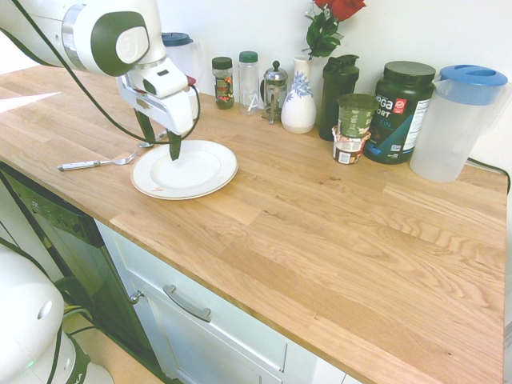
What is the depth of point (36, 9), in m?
0.43
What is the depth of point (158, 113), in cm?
60.1
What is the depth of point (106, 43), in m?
0.42
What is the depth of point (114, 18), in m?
0.42
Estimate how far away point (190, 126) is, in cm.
59.9
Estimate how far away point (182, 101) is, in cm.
56.4
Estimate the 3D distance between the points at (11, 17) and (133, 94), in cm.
23.3
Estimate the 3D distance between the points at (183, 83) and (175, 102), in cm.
3.5
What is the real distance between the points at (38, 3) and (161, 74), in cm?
18.3
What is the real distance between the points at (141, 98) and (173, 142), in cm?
10.3
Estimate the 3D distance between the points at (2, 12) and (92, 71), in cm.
11.5
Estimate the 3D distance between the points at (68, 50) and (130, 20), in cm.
9.4
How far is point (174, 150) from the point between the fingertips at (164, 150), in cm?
6.3
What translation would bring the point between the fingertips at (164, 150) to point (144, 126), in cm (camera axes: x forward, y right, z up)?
-2.4, -3.7, 4.9
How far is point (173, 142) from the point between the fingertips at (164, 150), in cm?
7.8
